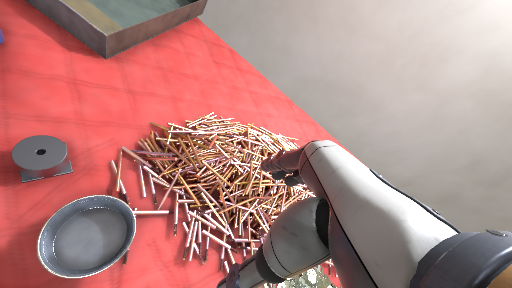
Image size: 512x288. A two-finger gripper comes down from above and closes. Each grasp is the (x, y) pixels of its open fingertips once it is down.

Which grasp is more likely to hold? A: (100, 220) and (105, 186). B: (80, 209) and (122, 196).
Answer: A

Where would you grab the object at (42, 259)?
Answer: [[66, 281], [100, 218]]

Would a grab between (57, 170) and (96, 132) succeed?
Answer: No

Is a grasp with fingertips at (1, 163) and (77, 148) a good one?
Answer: Yes

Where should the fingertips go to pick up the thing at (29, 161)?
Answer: [[6, 165], [77, 154]]

